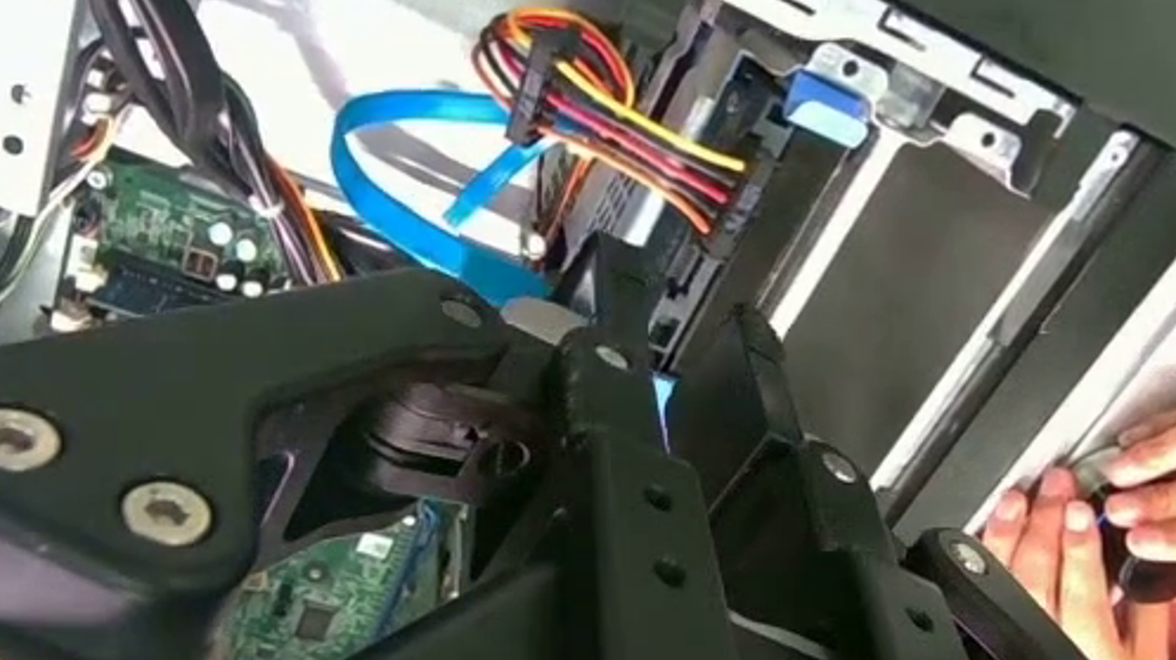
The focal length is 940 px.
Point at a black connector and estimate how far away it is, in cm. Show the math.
Position in the image: (554, 48)
Endpoints: (524, 145), (559, 29)
Size in the image = √((559 − 524)² + (145 − 29)²) = 121 px
Physical size ≈ 2.5 cm
Distance = focal length × physical size / size in the image = 940 × 2.5 / 121 = 19.4 cm
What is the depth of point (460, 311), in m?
0.12
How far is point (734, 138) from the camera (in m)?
0.20
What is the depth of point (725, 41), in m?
0.21
